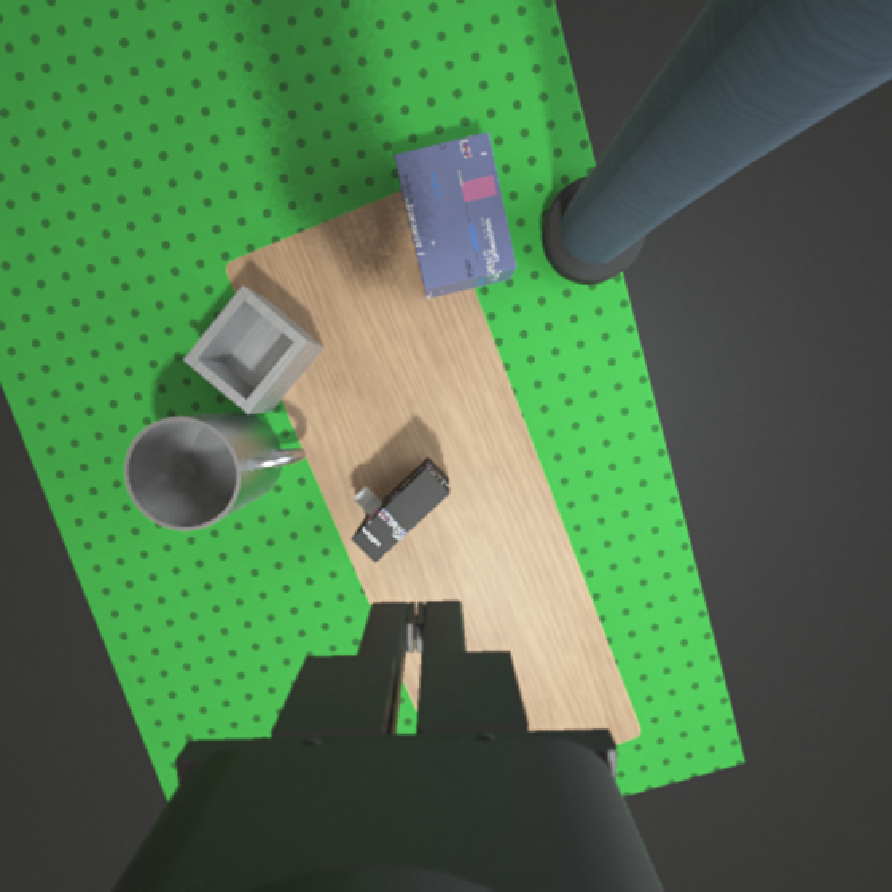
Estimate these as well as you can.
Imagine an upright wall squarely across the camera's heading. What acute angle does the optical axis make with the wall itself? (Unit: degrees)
6 deg

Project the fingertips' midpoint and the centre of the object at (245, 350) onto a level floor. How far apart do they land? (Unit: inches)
8 inches

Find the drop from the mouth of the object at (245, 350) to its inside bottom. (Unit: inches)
2 inches

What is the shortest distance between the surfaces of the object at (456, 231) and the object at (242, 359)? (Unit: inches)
4 inches

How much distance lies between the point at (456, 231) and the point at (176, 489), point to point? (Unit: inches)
13 inches

